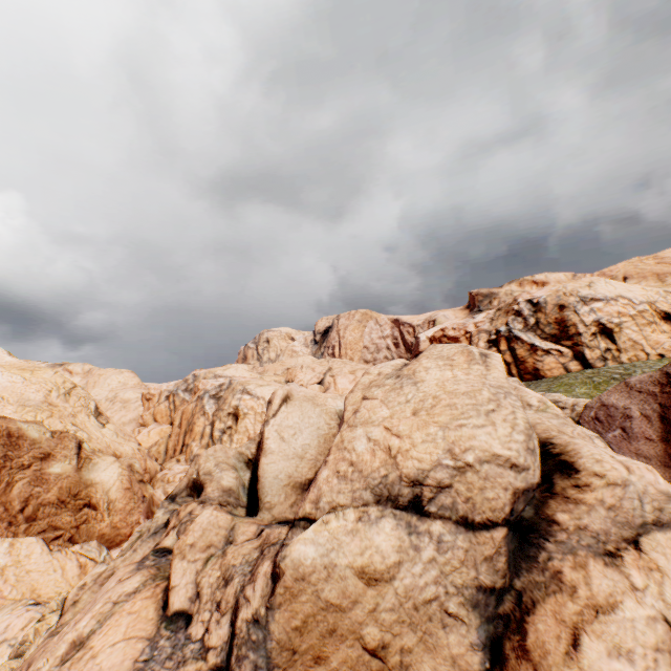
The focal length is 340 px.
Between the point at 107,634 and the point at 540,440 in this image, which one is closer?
the point at 540,440

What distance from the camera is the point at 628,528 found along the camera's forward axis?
2.93 meters

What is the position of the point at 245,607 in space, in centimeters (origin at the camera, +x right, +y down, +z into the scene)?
(-104, 316, 390)

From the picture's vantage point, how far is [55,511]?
2452 cm

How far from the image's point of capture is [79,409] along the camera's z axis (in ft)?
114

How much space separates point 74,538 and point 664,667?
34571mm

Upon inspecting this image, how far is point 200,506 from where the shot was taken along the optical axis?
21.4ft

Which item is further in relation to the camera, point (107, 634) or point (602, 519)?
point (107, 634)

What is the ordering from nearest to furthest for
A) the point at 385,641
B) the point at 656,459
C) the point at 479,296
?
the point at 385,641 < the point at 656,459 < the point at 479,296

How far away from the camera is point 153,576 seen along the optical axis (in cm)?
531

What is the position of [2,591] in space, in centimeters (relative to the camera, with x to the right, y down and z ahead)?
(-1947, 1499, 1962)

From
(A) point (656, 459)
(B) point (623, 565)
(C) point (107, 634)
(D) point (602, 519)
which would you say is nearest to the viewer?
(B) point (623, 565)

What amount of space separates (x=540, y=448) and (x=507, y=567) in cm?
136

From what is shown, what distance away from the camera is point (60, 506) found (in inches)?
980

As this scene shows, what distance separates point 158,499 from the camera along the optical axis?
34.8ft

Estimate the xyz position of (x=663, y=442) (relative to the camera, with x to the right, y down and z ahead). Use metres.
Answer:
(4.69, 1.54, 4.80)

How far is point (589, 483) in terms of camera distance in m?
3.18

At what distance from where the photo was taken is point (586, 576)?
2789 mm

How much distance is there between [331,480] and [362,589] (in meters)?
1.09

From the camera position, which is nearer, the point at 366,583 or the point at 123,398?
the point at 366,583

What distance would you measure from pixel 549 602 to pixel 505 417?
5.17 feet

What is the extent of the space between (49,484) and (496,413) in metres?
32.7

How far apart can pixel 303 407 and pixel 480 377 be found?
14.0 ft
